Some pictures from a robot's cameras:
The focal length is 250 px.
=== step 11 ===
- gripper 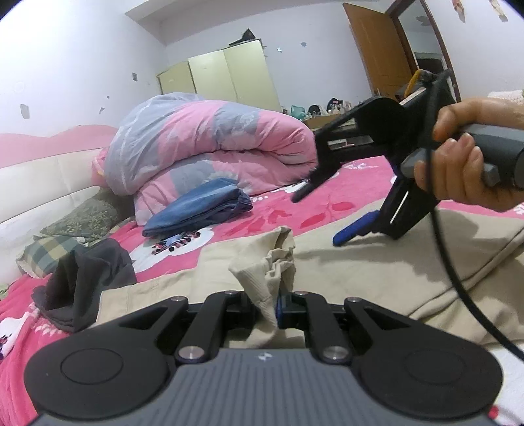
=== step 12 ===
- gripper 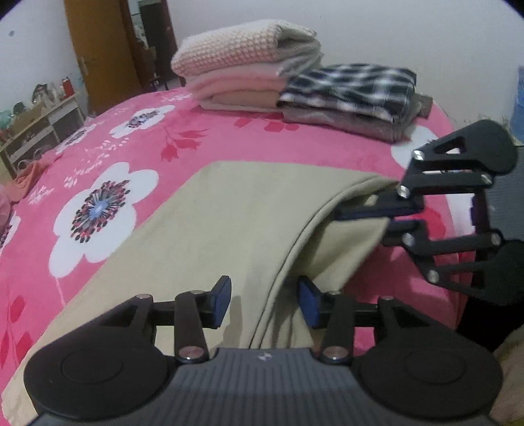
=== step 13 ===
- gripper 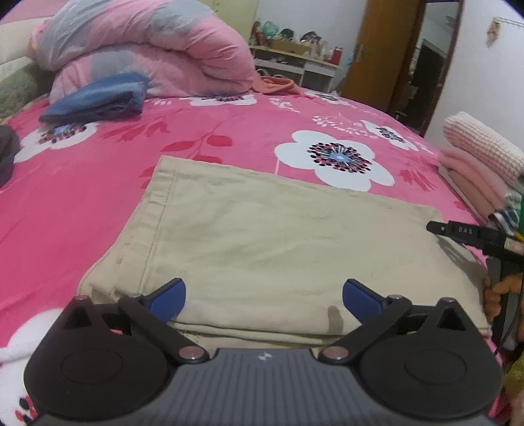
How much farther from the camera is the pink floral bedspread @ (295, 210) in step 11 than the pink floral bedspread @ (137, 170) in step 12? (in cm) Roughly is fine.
11 cm.
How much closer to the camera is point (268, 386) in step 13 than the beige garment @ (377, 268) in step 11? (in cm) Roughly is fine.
16 cm.
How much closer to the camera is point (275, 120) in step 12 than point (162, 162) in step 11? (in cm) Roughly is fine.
27 cm.
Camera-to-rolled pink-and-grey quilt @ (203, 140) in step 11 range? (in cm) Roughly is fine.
72 cm.
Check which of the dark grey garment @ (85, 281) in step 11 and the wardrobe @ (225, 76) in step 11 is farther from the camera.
The wardrobe.
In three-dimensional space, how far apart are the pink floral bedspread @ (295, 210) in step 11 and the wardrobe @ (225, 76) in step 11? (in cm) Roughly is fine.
204 cm.
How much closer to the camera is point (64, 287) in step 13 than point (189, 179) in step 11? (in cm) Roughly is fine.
59 cm.
